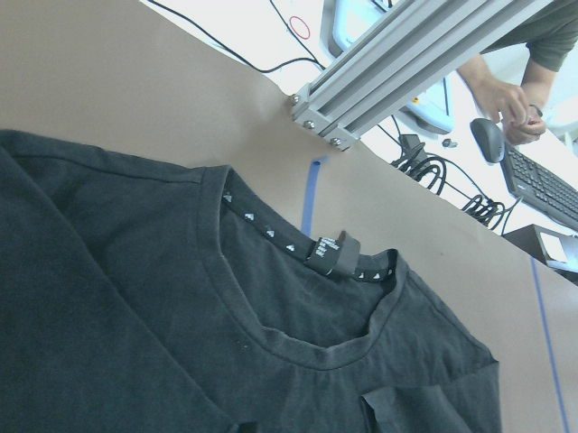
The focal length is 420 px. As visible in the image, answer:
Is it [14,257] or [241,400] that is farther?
[241,400]

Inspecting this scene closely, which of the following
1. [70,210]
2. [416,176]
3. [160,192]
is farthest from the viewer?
[416,176]

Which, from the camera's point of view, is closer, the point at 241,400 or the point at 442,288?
the point at 241,400

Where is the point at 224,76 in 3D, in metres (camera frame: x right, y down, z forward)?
(-0.054, -0.119, 0.349)

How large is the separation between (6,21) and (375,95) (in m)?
0.259

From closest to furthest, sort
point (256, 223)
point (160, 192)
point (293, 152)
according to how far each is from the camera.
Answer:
1. point (160, 192)
2. point (256, 223)
3. point (293, 152)

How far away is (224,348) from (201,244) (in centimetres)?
6.6

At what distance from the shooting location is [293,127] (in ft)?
1.229

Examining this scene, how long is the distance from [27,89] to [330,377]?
26.5 cm

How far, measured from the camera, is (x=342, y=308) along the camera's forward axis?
32.9 centimetres

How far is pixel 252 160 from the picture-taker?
0.334 m

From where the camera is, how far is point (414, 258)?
16.61 inches

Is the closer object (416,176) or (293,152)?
(293,152)

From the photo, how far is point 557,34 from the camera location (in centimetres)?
115.9

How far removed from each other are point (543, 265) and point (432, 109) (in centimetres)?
32.2

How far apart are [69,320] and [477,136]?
908 mm

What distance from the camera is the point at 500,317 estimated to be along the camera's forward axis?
483mm

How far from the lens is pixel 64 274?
0.214m

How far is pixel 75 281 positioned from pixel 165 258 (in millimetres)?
51

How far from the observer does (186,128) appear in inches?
12.03

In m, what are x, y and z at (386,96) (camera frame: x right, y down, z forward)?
(0.081, -0.101, 0.348)

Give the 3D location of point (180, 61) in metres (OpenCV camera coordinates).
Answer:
(-0.085, -0.122, 0.326)

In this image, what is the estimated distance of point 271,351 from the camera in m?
0.272
